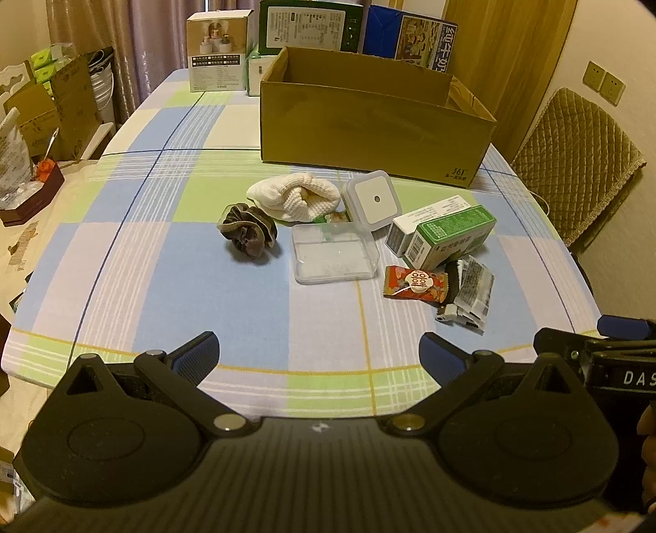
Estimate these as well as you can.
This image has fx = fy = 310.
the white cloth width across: 54mm
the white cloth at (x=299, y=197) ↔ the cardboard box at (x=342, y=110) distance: 137mm
